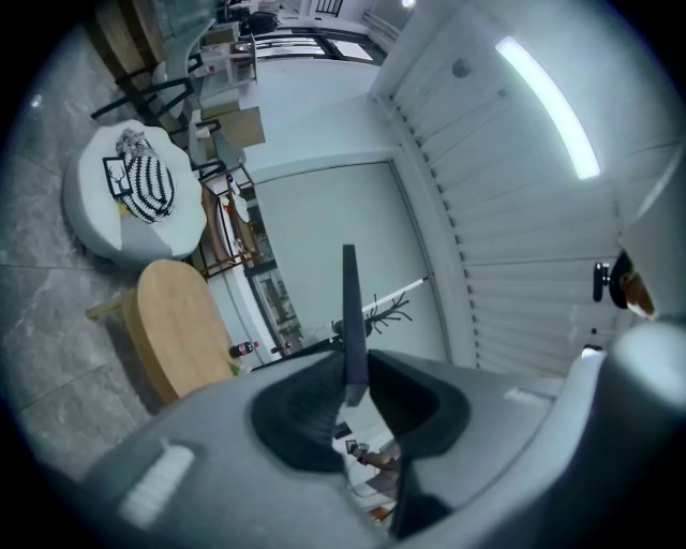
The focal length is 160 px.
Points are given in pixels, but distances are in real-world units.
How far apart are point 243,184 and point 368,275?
151.6cm

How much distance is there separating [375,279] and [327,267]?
569 mm

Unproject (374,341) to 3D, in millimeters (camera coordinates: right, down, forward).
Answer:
(282, 836, 1811)

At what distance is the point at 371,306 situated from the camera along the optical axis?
181.1cm

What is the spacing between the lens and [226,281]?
47.88 inches

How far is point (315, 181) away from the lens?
5.422 ft

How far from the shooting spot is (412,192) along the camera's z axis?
1919mm

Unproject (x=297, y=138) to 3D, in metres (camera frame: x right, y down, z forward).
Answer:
(-0.573, -1.424, 1.404)

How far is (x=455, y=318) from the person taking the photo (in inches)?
78.95

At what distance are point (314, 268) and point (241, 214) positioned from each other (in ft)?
2.773

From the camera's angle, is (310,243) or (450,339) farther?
(450,339)

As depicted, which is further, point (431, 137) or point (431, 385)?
point (431, 137)

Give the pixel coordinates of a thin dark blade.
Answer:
(349, 311)

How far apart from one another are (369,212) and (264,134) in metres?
1.481

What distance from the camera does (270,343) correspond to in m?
1.458

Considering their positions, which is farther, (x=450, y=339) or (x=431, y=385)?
(x=450, y=339)

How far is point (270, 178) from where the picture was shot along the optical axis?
1493mm

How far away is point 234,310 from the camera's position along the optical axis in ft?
4.027
